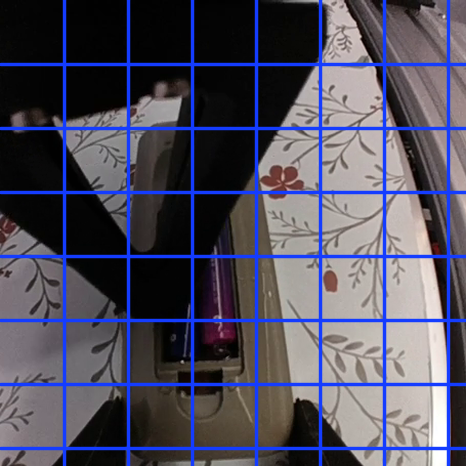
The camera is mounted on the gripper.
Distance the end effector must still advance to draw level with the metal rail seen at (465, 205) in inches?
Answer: approximately 2.4 in
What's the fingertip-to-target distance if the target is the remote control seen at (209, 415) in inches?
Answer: approximately 0.5 in
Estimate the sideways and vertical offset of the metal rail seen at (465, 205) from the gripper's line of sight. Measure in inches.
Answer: right by 4.6 in and up by 1.8 in
